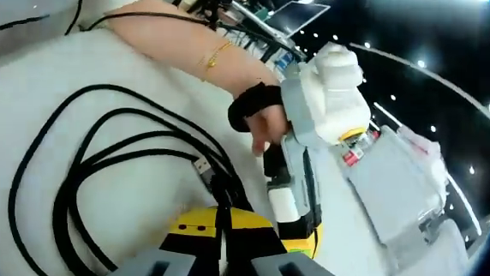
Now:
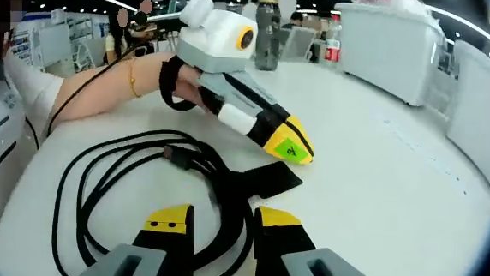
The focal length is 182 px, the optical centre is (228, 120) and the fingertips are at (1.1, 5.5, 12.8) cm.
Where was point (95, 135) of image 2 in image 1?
[126, 73]
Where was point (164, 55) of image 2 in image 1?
[262, 71]
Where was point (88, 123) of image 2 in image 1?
[128, 52]
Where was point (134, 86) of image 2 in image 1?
[210, 71]
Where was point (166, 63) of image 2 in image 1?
[262, 85]
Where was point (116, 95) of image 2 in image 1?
[181, 58]
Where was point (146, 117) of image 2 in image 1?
[186, 100]
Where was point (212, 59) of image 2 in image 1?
[313, 134]
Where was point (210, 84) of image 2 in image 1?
[290, 153]
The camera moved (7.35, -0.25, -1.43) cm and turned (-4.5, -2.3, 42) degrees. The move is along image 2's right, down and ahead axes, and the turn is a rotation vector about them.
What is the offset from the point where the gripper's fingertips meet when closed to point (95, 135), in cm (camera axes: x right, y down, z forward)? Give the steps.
Match in image 1: (126, 73)
Lens distortion: too large to triangulate
Depth: about 19.9 cm
Right of the camera: about -18.1 cm
Down from the camera: about 2.1 cm
From the fingertips = (right, down, depth) - fingertips = (-18.1, 2.1, 19.9) - (1.1, 5.5, 12.8) = (-19.2, -3.4, 7.1) cm
Is that point where the fingertips would close? no
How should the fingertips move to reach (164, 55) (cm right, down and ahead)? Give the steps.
Match in image 1: (262, 71)
Lens distortion: too large to triangulate
Depth: about 22.6 cm
Right of the camera: about -8.7 cm
Down from the camera: about -8.8 cm
From the fingertips = (right, down, depth) - fingertips = (-8.7, -8.8, 22.6) - (1.1, 5.5, 12.8) = (-9.8, -14.3, 9.8) cm
Is that point where the fingertips would close? no
